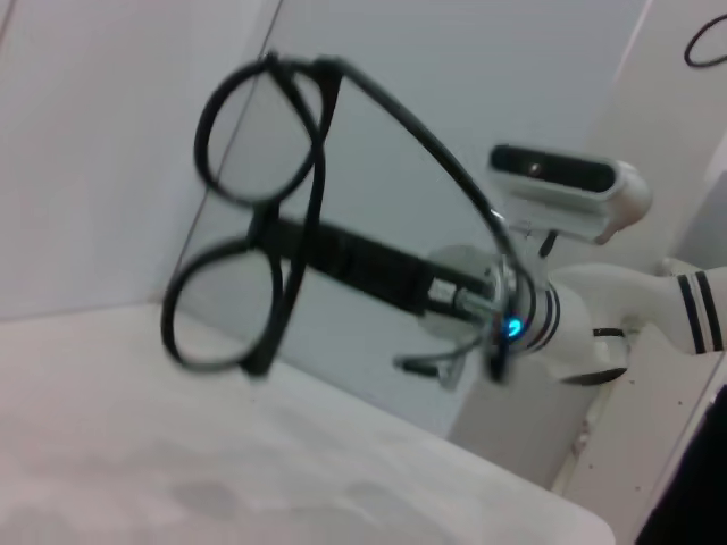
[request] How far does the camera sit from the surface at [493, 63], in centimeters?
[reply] 78.4 cm, roughly.
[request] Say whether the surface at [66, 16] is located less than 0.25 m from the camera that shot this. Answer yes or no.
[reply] no
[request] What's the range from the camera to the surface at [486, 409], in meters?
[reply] About 1.725 m.
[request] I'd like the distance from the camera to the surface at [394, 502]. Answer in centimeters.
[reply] Roughly 58.3 cm from the viewpoint.
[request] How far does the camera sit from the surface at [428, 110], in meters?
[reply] Somewhere near 0.802 m.
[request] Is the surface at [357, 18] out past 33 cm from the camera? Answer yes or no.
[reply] yes
